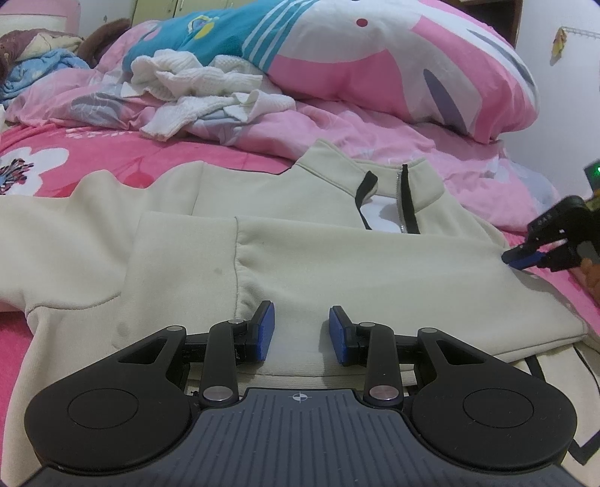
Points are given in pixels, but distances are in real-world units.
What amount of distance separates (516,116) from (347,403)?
71.4 cm

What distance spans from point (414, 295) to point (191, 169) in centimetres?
21.9

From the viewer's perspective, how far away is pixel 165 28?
0.527 meters

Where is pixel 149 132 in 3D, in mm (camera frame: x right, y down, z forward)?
(-243, -179, 375)

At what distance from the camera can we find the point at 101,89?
1.297 feet

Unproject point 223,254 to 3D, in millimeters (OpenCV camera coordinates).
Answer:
(-48, 6, 168)

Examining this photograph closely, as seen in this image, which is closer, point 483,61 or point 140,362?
point 140,362

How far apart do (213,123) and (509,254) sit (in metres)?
0.441

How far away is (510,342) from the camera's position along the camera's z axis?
14.2cm

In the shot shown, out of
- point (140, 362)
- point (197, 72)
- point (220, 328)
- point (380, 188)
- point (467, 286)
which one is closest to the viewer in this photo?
point (140, 362)

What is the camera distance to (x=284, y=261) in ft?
0.596

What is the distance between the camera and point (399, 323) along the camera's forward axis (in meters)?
0.157

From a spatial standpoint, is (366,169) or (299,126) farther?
(299,126)

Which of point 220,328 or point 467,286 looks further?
point 467,286

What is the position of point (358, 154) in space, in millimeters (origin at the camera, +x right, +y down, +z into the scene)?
(81, -130, 386)

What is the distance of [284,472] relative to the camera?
0.127 feet

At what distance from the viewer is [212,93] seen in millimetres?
413

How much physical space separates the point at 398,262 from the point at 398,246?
0.019 m

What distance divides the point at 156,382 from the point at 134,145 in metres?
0.401

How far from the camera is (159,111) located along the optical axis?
396 millimetres

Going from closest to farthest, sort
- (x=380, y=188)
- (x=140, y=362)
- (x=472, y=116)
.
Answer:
1. (x=140, y=362)
2. (x=380, y=188)
3. (x=472, y=116)

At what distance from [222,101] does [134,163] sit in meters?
0.191

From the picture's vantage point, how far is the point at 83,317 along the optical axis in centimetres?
10.9
